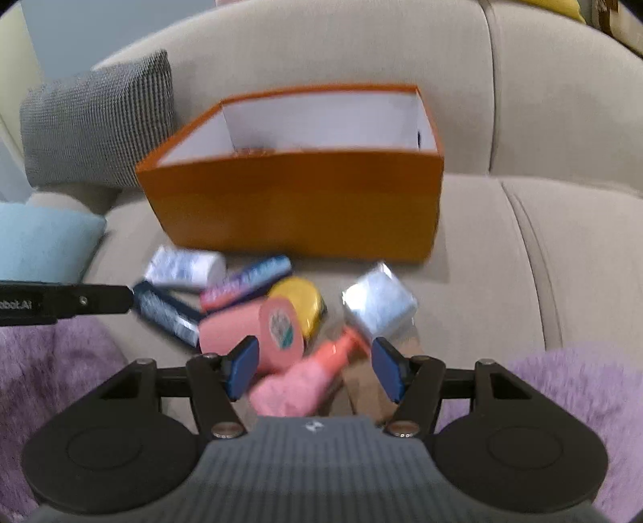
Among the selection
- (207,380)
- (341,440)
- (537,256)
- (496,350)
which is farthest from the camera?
(537,256)

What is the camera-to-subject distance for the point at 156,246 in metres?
0.36

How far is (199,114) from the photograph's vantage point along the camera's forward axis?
41.8cm

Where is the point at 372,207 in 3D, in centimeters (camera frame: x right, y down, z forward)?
(4.5, -5.1, 24.1)

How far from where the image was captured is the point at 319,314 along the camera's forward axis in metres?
0.27

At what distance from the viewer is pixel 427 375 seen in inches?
3.22

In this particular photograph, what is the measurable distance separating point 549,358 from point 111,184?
63.8 cm

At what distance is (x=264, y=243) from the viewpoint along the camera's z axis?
0.30m

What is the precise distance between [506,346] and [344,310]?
15.1 cm

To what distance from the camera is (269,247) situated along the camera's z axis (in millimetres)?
304

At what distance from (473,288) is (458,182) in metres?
0.17

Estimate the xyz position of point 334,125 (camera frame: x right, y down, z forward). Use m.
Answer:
(0.025, -0.200, 0.389)

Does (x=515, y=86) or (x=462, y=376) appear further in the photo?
(x=515, y=86)

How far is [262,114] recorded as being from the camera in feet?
1.28

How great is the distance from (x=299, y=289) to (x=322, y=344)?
2.05 inches

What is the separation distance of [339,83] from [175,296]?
1.118ft

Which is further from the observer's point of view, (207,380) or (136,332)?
(136,332)

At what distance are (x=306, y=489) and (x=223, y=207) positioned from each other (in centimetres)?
26.1

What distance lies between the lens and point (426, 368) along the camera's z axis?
0.285ft

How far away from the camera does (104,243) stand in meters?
0.39

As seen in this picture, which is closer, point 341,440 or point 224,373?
point 341,440

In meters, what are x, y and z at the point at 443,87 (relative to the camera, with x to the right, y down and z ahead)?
(0.174, -0.250, 0.336)

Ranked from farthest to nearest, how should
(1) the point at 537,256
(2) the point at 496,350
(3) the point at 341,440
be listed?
(1) the point at 537,256 > (2) the point at 496,350 > (3) the point at 341,440
